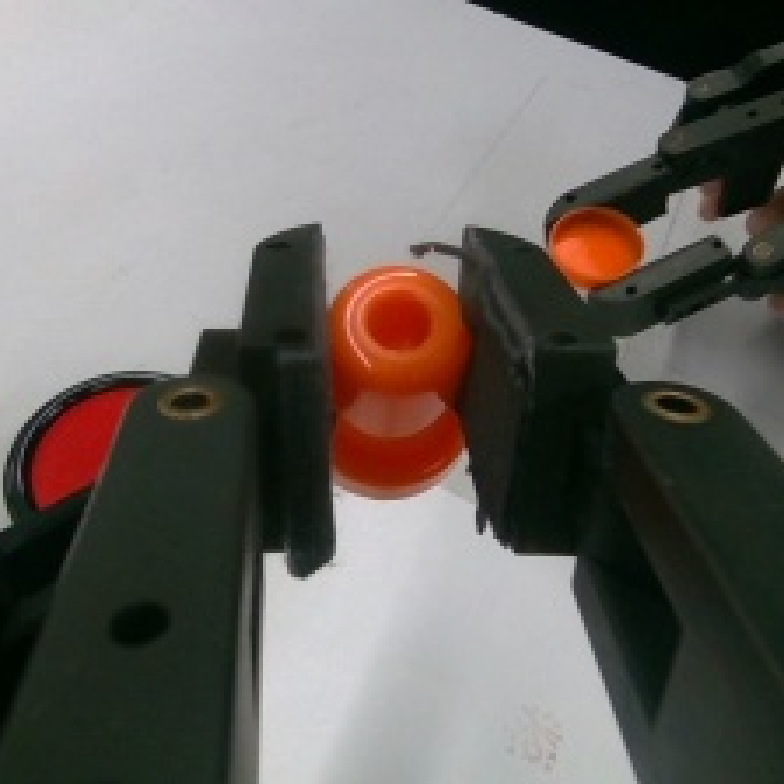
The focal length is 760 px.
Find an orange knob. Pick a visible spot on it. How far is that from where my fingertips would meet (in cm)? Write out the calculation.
Where the fingertips would meet: at (373, 331), depth ≈ 10.8 cm
Orange knob: at (397, 334), depth ≈ 10.6 cm
Forward = object depth − fingertip depth = 10.6 − 10.8 = -0.2 cm
Right of the fingertips ≈ 0.3 cm
Down from the fingertips ≈ 0.0 cm
Straight-line distance = √(forward² + right² + down²) = √((-0.2)² + 0.3² + 0.0²) = 0.4 cm
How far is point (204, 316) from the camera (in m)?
0.271
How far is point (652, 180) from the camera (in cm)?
23.0
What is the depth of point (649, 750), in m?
0.067
